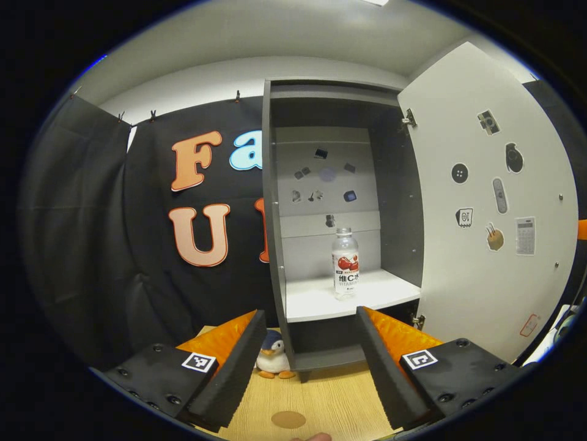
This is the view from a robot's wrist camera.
[request] What's the depth to the spot at pixel [405, 214]?
[reply] Around 48.9 cm.
[request] From the camera's point of view, is the spot at pixel [439, 278] more than 10 cm away?
[reply] Yes.
[request] Quick one: depth of the spot at pixel [335, 79]?
[reply] Around 35.6 cm.
[request] Say which is more distant from the camera: the spot at pixel [158, 133] or the spot at pixel [389, 300].
[reply] The spot at pixel [158, 133].
[request] From the camera's point of view, which is nearer: the spot at pixel [183, 179] or the spot at pixel [343, 114]?
[reply] The spot at pixel [343, 114].
